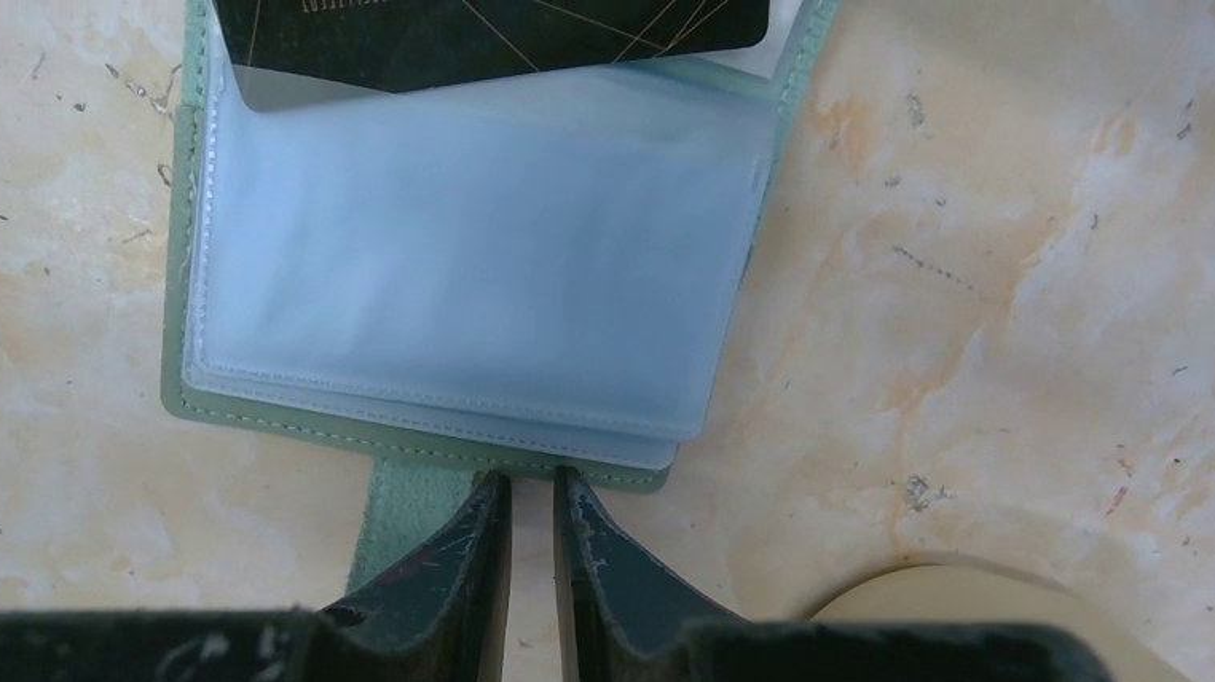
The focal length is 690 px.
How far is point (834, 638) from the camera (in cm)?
3.3
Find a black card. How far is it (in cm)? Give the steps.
Pixel: (397, 47)
Opposite edges: (228, 46), (750, 46)
Size in the image = 750 - 228 = 522 px
Physical size ~ 8.4 cm
Depth = focal length * physical size / size in the image = 690 * 8.4 / 522 = 11.1 cm
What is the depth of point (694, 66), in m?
0.119
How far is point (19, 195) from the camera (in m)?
0.119
